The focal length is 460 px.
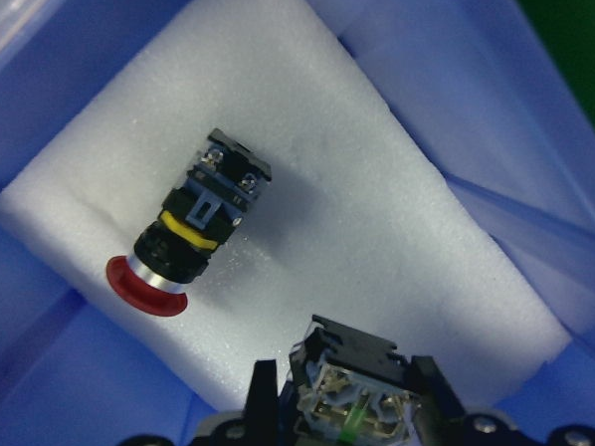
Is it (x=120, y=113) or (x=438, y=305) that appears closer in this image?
(x=120, y=113)

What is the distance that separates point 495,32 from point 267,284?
6.25 inches

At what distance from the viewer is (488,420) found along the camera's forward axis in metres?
0.11

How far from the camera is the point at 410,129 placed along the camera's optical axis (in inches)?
8.15

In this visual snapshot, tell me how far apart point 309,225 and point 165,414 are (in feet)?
0.37

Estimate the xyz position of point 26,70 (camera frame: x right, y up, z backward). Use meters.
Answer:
(-0.099, 0.056, -0.170)

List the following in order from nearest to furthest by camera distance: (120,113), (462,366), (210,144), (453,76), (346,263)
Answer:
(453,76)
(210,144)
(120,113)
(346,263)
(462,366)

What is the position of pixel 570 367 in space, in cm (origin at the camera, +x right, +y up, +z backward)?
(14.8, -7.8, -24.5)

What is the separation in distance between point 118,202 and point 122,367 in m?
0.08

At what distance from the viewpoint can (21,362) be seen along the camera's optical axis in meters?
0.18

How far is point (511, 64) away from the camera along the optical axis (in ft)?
0.35

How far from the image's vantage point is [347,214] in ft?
0.73

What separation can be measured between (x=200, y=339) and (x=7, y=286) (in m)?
0.09

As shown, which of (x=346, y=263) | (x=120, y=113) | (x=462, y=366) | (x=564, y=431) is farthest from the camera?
(x=462, y=366)

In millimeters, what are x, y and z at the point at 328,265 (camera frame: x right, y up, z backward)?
(16, -21, -229)

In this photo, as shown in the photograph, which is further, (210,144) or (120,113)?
(120,113)

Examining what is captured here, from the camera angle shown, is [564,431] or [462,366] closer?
[564,431]

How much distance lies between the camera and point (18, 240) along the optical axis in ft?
0.72

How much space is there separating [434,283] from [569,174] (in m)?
0.12

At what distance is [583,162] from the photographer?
0.11 metres

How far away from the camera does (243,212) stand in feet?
0.61

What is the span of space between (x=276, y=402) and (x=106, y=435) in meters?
0.10

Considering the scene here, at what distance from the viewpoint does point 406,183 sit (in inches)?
8.69
